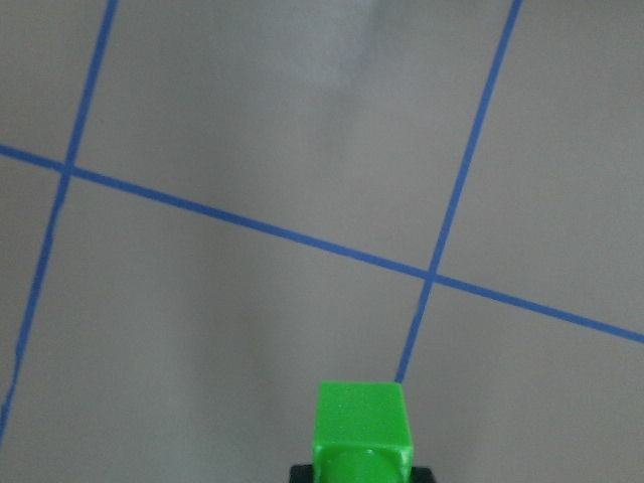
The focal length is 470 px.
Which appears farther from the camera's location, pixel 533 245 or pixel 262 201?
pixel 533 245

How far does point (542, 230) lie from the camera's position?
53.1 centimetres

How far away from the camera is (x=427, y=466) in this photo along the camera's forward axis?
1.778ft

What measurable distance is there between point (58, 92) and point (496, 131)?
461 mm

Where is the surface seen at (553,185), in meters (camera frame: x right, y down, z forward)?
(0.262, -0.062, 0.528)

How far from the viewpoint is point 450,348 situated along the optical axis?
0.53m

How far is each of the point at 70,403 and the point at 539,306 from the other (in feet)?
1.74

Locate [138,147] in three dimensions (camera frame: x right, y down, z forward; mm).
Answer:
(-190, -95, 479)

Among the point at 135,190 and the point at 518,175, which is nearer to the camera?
the point at 135,190

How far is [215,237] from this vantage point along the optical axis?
495 millimetres

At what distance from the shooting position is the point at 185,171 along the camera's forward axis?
0.49 m

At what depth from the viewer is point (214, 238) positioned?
1.623ft

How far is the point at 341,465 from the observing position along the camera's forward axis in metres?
0.14

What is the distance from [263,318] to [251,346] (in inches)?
1.33

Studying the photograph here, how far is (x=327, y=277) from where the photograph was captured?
20.08 inches

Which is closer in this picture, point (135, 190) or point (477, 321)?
point (135, 190)

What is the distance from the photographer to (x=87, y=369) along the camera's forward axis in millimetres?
492

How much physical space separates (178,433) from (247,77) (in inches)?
15.29

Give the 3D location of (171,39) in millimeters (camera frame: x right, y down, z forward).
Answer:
(-155, -204, 474)

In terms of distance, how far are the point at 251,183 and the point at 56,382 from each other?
0.29 metres

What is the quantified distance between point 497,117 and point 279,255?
28.5 cm
